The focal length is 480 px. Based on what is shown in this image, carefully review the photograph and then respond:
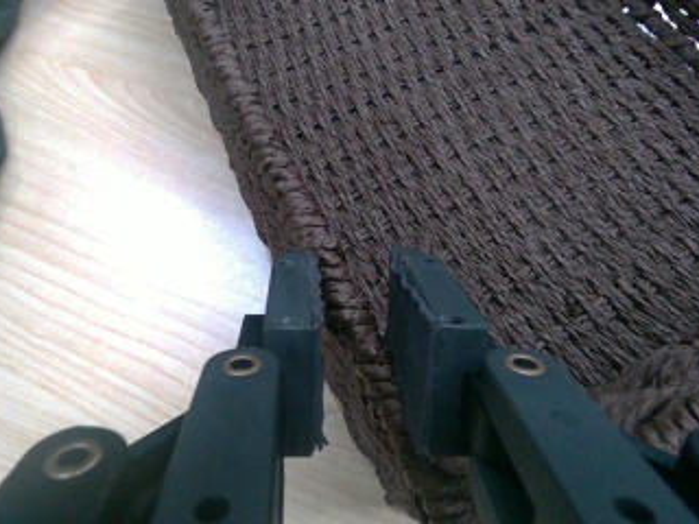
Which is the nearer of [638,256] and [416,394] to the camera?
[416,394]

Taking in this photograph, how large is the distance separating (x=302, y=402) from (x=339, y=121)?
0.636 feet

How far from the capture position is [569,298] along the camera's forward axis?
0.205 m

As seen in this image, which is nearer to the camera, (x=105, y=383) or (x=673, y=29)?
(x=105, y=383)

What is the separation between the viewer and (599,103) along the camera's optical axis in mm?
254

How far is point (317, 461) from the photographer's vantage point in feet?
0.658

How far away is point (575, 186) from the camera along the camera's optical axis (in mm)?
231

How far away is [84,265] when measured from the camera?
24.0 centimetres

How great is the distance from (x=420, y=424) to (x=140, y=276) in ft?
0.642

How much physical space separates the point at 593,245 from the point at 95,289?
0.784ft

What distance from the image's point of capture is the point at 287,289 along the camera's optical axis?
0.089 metres

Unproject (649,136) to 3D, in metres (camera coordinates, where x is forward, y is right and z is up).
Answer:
(0.246, 0.148, 0.062)

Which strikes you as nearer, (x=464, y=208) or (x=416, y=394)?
(x=416, y=394)

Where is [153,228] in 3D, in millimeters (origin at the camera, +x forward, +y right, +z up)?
(248, -105, 18)

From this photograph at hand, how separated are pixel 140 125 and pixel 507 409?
27.8cm

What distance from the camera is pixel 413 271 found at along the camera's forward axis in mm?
95

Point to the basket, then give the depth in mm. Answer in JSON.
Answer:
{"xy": [529, 143], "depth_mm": 242}

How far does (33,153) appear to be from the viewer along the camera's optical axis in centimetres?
27.1
